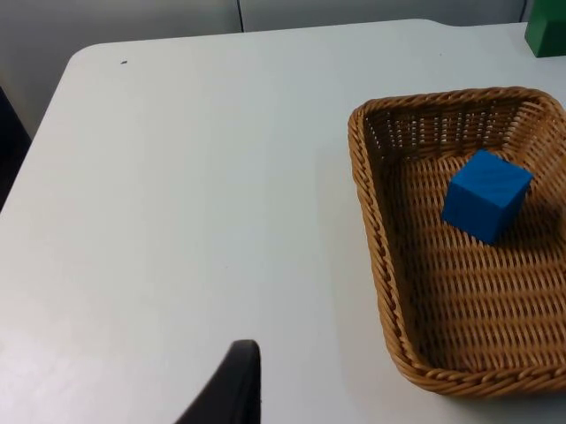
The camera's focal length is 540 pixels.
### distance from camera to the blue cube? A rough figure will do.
44 cm

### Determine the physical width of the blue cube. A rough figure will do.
6 cm

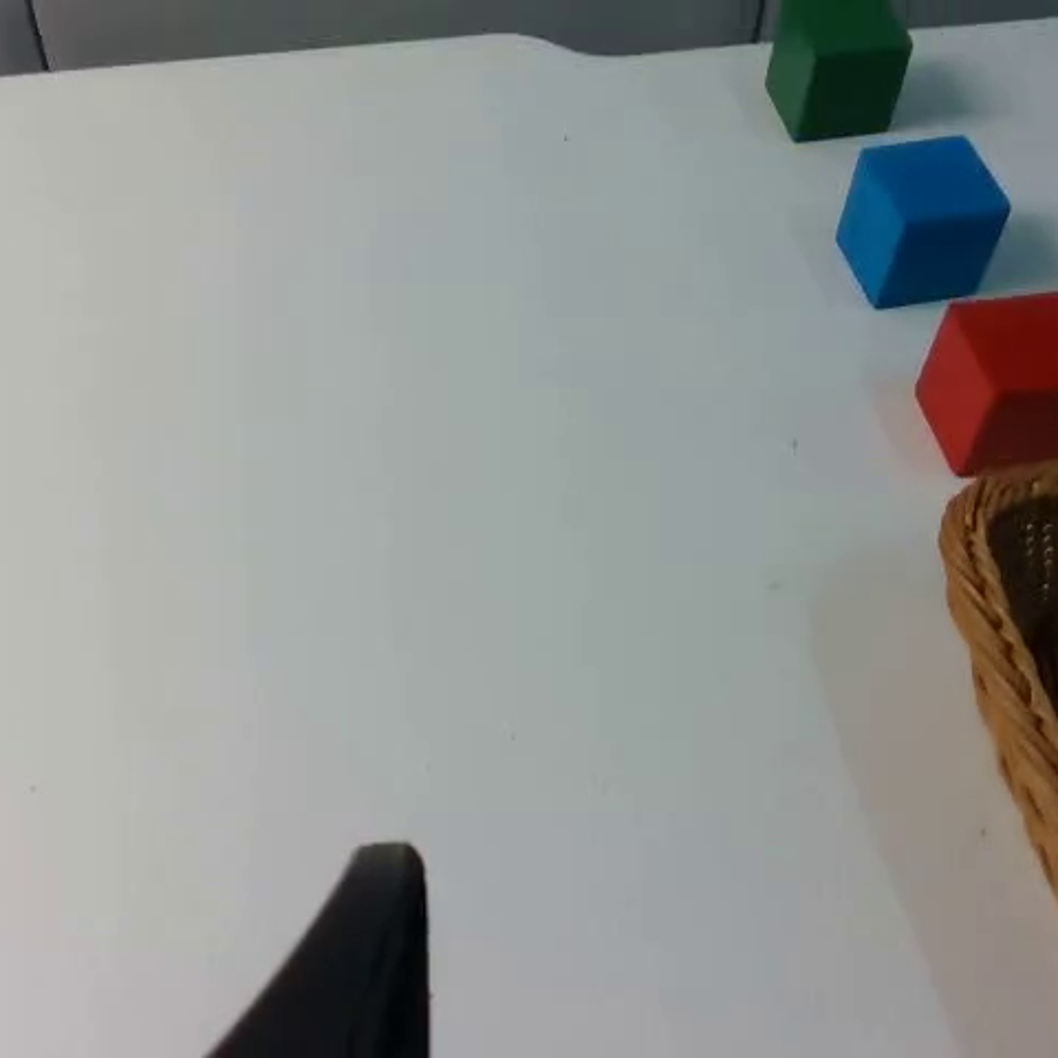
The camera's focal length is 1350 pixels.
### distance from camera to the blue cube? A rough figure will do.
56 cm

